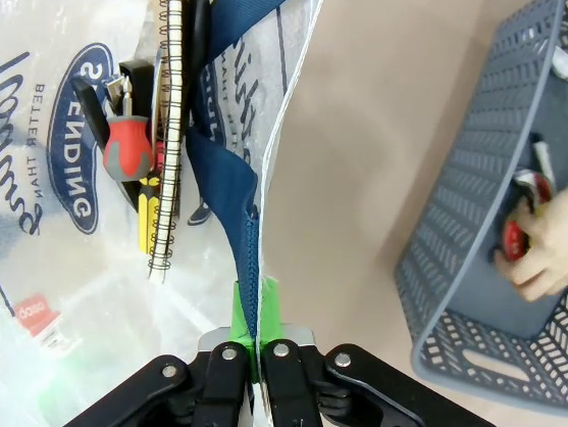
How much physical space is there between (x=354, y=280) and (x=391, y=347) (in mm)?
83

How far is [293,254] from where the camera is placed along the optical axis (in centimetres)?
33.7

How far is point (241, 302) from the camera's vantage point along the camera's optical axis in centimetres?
12.5

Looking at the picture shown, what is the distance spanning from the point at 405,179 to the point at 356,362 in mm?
247

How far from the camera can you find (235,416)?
7.8cm

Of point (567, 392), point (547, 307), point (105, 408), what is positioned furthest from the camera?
point (547, 307)

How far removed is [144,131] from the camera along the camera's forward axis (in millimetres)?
206

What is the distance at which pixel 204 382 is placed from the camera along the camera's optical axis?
0.308ft

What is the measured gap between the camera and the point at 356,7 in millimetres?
295

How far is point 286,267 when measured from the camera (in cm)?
34.0

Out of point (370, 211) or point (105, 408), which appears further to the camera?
point (370, 211)

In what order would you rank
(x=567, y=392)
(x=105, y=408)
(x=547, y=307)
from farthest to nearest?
1. (x=547, y=307)
2. (x=567, y=392)
3. (x=105, y=408)

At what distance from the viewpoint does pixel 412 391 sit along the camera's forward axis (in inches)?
3.33

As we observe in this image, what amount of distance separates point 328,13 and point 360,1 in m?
0.032

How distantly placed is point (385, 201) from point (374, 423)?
25.1cm

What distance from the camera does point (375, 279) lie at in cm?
33.2

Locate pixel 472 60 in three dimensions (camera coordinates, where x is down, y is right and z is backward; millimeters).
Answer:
(-140, 174, -289)

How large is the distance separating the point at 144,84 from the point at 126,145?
1.61 inches

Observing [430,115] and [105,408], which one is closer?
[105,408]

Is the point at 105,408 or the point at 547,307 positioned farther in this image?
the point at 547,307

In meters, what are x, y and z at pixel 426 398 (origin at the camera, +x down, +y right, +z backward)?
(0.047, 0.037, -0.082)

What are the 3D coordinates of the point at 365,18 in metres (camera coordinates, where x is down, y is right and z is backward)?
(-0.174, 0.075, -0.296)
